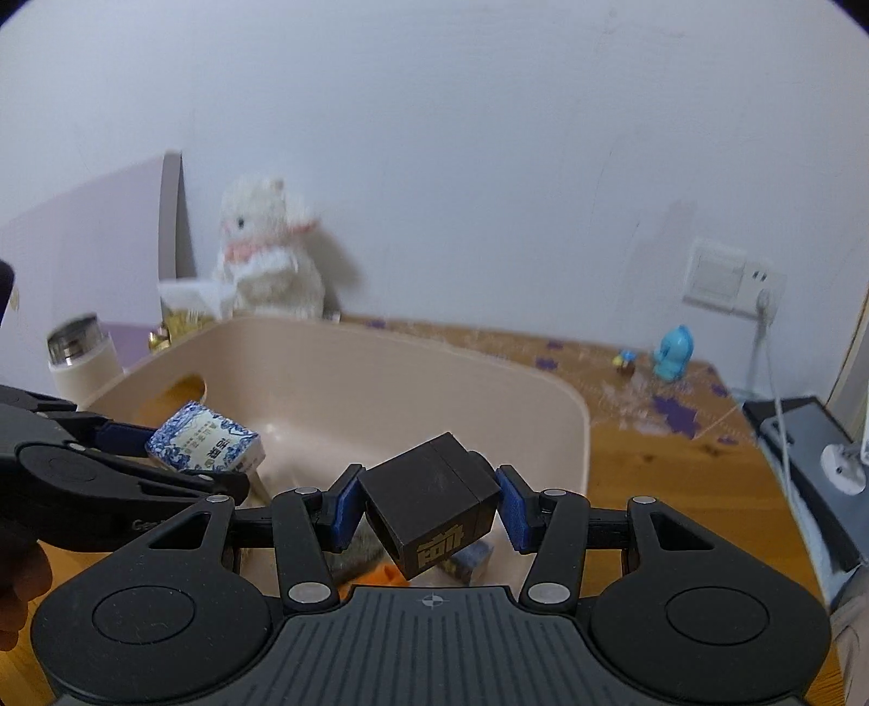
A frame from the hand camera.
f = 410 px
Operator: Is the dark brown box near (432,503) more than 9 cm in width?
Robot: No
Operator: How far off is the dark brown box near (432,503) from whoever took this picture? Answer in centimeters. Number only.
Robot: 11.1
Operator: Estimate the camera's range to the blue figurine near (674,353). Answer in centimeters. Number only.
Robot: 42.9
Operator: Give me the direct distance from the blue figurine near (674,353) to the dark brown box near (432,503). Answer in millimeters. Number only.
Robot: 437
